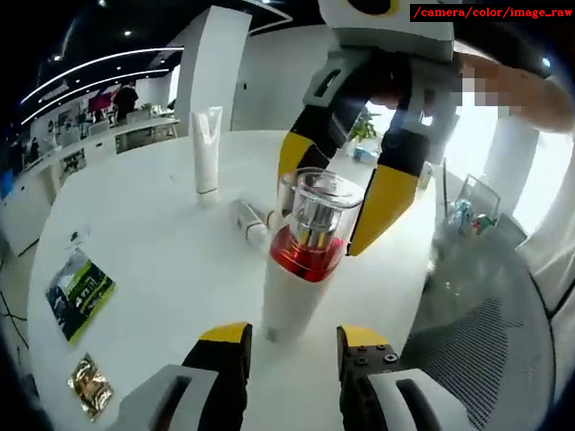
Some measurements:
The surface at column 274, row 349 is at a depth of 16.3cm.
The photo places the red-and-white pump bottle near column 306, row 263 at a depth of 9.6cm.
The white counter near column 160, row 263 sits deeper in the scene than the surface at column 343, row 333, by 13.3cm.
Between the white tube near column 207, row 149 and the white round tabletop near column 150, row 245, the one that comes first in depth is the white round tabletop.
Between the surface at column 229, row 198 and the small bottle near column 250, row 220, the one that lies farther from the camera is the surface at column 229, row 198.
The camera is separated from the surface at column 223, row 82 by 220.3cm.
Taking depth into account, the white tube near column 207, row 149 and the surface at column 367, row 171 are 71.5cm apart.
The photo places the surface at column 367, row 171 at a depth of 81.3cm.
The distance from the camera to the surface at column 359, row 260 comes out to 30.0cm.
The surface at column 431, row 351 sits 15.5cm from the camera.
